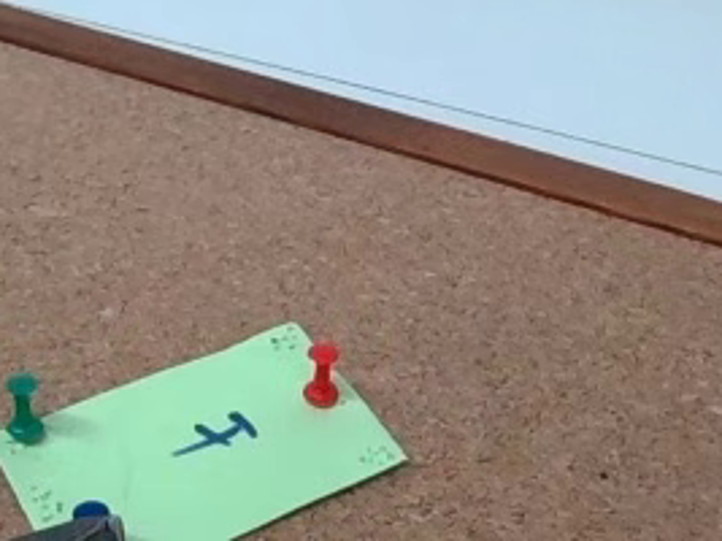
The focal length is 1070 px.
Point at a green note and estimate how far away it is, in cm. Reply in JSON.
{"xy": [204, 447], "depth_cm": 22.3}
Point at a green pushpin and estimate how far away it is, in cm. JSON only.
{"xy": [25, 426], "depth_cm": 22.1}
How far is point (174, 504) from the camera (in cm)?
21.2
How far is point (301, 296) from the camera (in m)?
0.26
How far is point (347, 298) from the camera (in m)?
0.26
